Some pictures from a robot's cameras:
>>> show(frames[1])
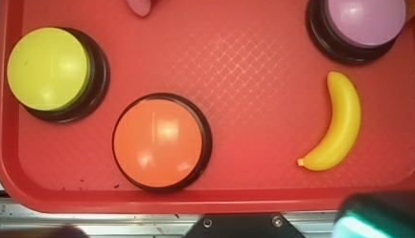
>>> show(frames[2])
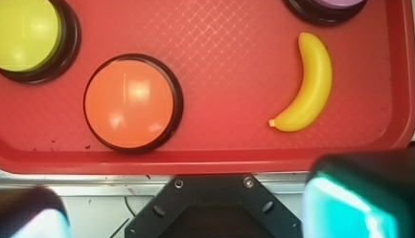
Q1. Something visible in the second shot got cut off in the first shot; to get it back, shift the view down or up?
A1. Down

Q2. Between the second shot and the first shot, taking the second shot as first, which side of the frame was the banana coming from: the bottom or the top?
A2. The top

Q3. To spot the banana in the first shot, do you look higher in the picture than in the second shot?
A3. No

